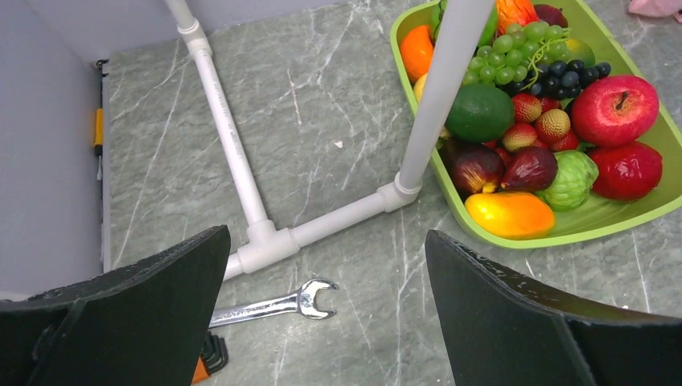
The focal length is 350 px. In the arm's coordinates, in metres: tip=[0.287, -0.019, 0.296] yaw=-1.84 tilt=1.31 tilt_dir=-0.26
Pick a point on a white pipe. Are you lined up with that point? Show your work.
White pipe: pixel (465, 18)
Going straight down, the gripper lands at: (344, 308)
Gap right in the image ≈ 0.075 m
Gap up in the image ≈ 0.124 m
Image right, in the arm's axes = (cos(yaw), sin(yaw)) = (cos(-1.84), sin(-1.84)) = (-0.266, -0.964)
Image up, in the arm's axes = (-sin(yaw), cos(yaw)) = (0.964, -0.266)
Move = gap right × image right + gap up × image up = 0.075 × (-0.266, -0.964) + 0.124 × (0.964, -0.266) = (0.100, -0.105) m
Target = tip + move = (0.287, -0.019) + (0.100, -0.105) = (0.387, -0.124) m
Distance to move = √(0.100² + (-0.105)²) = 0.145 m
Lined up (within 0.02 m)? 0.145 ≥ 0.02, so no
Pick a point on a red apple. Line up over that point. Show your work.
Red apple: pixel (614, 110)
Going straight down, the gripper lands at: (344, 308)
Gap right in the image ≈ 0.292 m
Gap up in the image ≈ 0.191 m
Image right, in the arm's axes = (cos(yaw), sin(yaw)) = (cos(-1.84), sin(-1.84)) = (-0.266, -0.964)
Image up, in the arm's axes = (-sin(yaw), cos(yaw)) = (0.964, -0.266)
Move = gap right × image right + gap up × image up = 0.292 × (-0.266, -0.964) + 0.191 × (0.964, -0.266) = (0.106, -0.332) m
Target = tip + move = (0.287, -0.019) + (0.106, -0.332) = (0.393, -0.351) m
Distance to move = √(0.106² + (-0.332)²) = 0.349 m
Lined up to begin with (within 0.02 m)? 0.349 ≥ 0.02, so no
